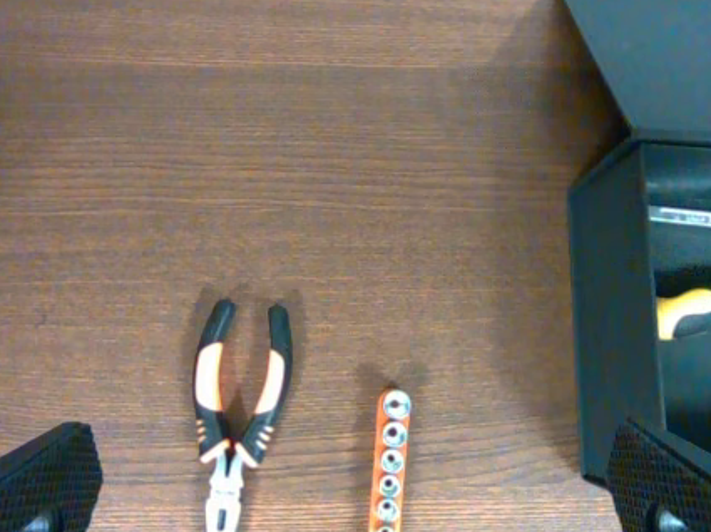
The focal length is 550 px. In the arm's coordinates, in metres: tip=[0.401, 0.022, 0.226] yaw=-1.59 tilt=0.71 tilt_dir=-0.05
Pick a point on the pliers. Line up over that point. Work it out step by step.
Pliers: at (235, 454)
Going straight down, the gripper lands at: (344, 411)
Gap right in the picture ≈ -0.061 m
Gap up in the picture ≈ -0.023 m
Picture right, in the arm's axes = (cos(yaw), sin(yaw)) = (cos(-1.59), sin(-1.59)) = (-0.019, -1.000)
Picture up, in the arm's axes = (-sin(yaw), cos(yaw)) = (1.000, -0.019)
Move = gap right × picture right + gap up × picture up = -0.061 × (-0.019, -1.000) + (-0.023) × (1.000, -0.019) = (-0.022, 0.061) m
Goal = tip + move = (0.401, 0.022) + (-0.022, 0.061) = (0.379, 0.083) m
Length of the move = √((-0.022)² + 0.061²) = 0.065 m
Lined up before moving (within 0.02 m)? 0.065 ≥ 0.02, so no
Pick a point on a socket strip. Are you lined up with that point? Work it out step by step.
Socket strip: at (395, 405)
Going straight down, the gripper lands at: (344, 411)
Gap right in the picture ≈ 0.029 m
Gap up in the picture ≈ 0.004 m
Picture right, in the arm's axes = (cos(yaw), sin(yaw)) = (cos(-1.59), sin(-1.59)) = (-0.019, -1.000)
Picture up, in the arm's axes = (-sin(yaw), cos(yaw)) = (1.000, -0.019)
Move = gap right × picture right + gap up × picture up = 0.029 × (-0.019, -1.000) + 0.004 × (1.000, -0.019) = (0.003, -0.029) m
Goal = tip + move = (0.401, 0.022) + (0.003, -0.029) = (0.404, -0.007) m
Length of the move = √(0.003² + (-0.029)²) = 0.029 m
Lined up (within 0.02 m)? 0.029 ≥ 0.02, so no
